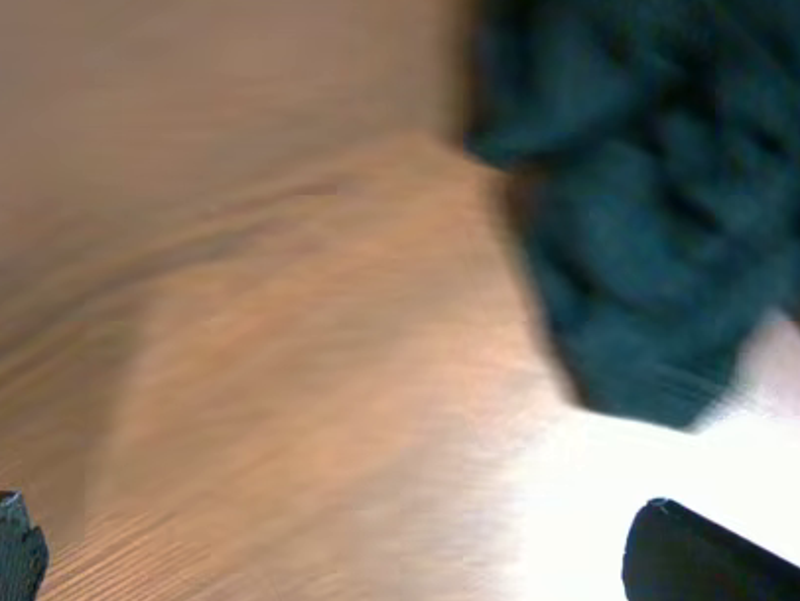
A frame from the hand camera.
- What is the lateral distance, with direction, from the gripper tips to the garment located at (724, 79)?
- Compared with the fingertips, the garment located at (724, 79) sits off to the side by 16.5 cm right.
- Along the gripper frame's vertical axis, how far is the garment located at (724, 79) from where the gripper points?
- For the arm to point straight at the garment located at (724, 79), its up/down shift in the gripper's own frame is 4.3 cm up.
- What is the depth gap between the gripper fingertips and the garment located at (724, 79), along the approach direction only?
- The approach depth from the fingertips to the garment located at (724, 79) is about 21.2 cm.
